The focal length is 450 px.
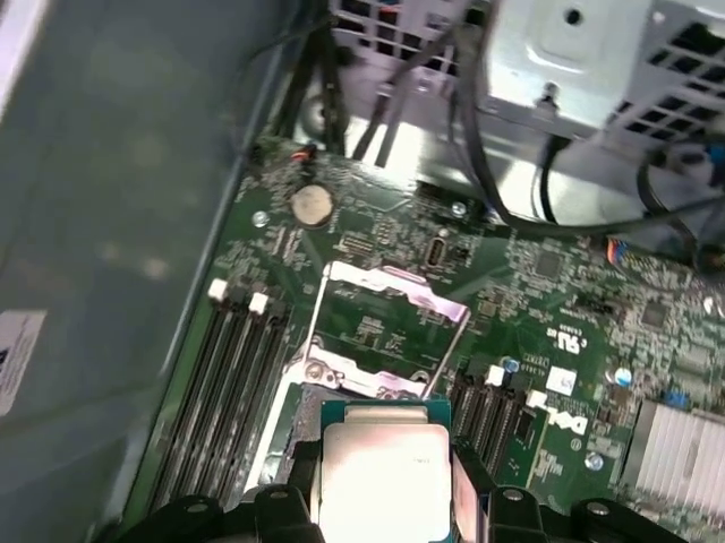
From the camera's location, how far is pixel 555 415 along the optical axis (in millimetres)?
221

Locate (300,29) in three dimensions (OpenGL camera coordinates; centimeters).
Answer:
(-2.9, 12.0, -21.7)

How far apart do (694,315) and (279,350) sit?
210 mm

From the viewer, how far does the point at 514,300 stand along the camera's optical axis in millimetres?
226

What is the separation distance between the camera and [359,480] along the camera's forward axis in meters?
0.146

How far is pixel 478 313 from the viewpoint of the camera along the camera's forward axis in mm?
225

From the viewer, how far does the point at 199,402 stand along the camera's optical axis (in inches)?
8.74

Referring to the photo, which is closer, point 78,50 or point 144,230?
point 78,50

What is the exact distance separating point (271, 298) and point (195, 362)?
48 mm

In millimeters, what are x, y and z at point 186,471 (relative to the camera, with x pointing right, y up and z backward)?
(-85, -96, -219)

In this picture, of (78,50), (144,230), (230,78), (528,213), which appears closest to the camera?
(78,50)

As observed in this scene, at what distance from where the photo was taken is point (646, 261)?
22.6 cm

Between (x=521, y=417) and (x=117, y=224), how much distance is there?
18.9 cm

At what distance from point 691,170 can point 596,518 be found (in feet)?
0.745

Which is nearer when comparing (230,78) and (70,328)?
(70,328)

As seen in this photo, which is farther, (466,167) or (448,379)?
(466,167)

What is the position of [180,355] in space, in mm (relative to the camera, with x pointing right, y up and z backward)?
(-90, -40, -225)

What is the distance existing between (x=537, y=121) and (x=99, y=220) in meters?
0.148

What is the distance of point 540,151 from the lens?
0.245 metres

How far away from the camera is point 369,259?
0.228 metres

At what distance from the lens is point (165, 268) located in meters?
0.190

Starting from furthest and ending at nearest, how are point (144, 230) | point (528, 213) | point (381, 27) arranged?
point (528, 213) > point (381, 27) > point (144, 230)

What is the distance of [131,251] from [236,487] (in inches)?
5.04
